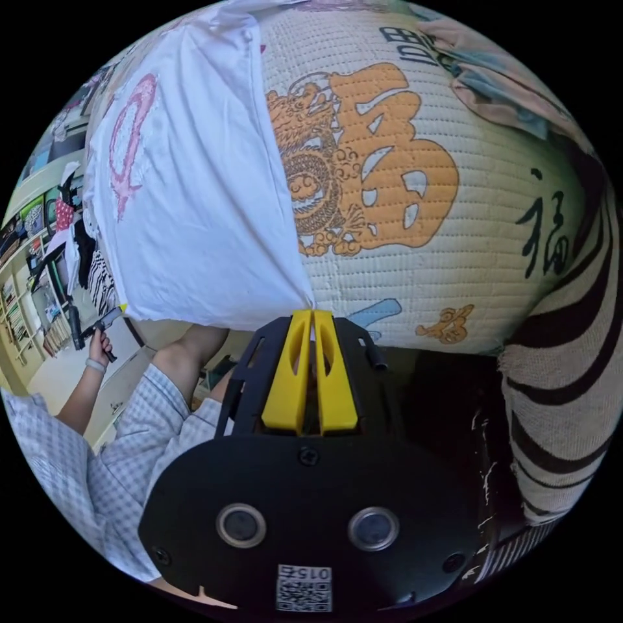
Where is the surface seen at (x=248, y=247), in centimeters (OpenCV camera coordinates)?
(-6.1, -6.5, 15.8)

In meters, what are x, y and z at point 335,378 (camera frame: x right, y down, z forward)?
(0.009, 0.026, 0.075)

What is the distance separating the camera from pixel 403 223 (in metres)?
0.11

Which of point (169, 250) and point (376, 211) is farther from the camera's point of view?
point (169, 250)

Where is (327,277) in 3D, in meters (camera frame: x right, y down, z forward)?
(0.012, -0.034, 0.154)

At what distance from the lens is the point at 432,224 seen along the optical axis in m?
0.10

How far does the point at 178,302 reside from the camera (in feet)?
0.85

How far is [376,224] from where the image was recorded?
119 mm

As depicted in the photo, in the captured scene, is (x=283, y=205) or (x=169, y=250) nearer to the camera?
(x=283, y=205)

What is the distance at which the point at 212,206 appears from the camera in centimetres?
14.3

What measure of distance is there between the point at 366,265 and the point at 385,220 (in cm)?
3.7

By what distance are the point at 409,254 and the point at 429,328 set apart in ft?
0.24

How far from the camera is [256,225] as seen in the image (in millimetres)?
142

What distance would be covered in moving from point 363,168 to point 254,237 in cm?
10.5

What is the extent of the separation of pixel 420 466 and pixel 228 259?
0.21m

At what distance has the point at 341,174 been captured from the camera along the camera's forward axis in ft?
0.35

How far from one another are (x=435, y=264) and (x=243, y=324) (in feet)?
0.74

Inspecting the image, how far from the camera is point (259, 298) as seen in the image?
18.8 cm

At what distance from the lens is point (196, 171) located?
12.5 centimetres

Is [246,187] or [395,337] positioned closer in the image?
[246,187]

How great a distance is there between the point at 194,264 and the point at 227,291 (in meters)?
0.06
